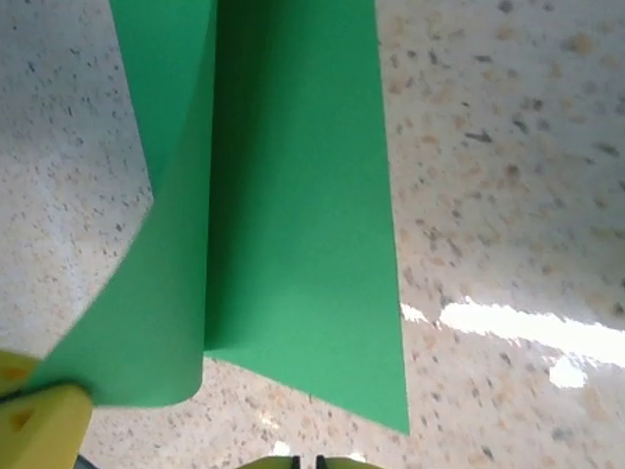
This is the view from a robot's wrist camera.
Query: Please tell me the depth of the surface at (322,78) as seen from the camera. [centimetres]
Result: 12.8 centimetres
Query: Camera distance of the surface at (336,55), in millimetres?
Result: 123 millimetres
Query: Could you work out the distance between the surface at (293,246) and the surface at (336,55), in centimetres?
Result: 5.3 centimetres
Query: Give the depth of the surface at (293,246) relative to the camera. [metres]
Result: 0.153 metres
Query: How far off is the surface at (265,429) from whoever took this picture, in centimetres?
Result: 19.6 centimetres
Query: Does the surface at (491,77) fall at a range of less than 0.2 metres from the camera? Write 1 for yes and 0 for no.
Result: 1
